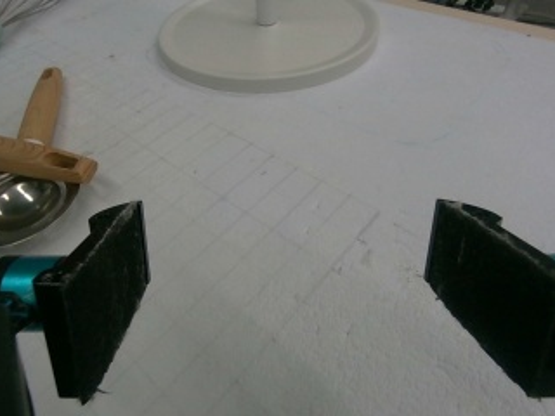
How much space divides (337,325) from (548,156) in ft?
0.58

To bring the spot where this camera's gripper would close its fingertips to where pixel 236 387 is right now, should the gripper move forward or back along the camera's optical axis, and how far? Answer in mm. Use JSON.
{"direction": "forward", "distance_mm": 43}

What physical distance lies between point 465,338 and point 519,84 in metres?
0.22

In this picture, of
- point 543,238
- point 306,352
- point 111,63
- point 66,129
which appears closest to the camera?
point 306,352

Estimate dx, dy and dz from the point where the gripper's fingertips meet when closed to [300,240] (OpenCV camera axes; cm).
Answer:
(1.2, 1.1, 9.2)

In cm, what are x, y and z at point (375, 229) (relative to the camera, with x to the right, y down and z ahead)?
(5.2, 1.2, 20.9)

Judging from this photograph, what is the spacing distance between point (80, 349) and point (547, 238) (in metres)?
0.22

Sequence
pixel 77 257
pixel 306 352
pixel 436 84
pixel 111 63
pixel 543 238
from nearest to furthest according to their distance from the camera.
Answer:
pixel 77 257, pixel 306 352, pixel 543 238, pixel 436 84, pixel 111 63

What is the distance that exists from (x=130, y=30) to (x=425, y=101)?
302 millimetres

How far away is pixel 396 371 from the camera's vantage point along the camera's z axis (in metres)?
0.16

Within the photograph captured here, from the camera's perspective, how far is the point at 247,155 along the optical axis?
0.25 metres

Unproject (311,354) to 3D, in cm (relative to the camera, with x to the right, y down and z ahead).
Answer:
(1.4, 6.3, 16.5)

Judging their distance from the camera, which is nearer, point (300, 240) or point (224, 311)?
point (224, 311)

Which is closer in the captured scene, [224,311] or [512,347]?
[512,347]

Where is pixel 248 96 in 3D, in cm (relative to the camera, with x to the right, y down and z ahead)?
(-2.3, -8.8, 29.6)

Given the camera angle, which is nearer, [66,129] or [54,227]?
[54,227]

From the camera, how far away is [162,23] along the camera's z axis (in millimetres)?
392

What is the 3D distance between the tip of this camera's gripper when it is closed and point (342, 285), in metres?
0.09

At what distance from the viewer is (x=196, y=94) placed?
0.986 feet

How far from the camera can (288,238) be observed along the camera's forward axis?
0.675 feet

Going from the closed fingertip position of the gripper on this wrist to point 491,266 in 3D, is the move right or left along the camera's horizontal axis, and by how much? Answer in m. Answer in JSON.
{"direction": "right", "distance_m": 0.043}

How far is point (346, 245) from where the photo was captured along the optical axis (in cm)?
20.3

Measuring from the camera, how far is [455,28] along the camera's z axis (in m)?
0.36

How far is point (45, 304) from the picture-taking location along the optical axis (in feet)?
0.20

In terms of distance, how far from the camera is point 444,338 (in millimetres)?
170

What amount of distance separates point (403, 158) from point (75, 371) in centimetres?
22.3

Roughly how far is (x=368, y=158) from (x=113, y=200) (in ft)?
0.53
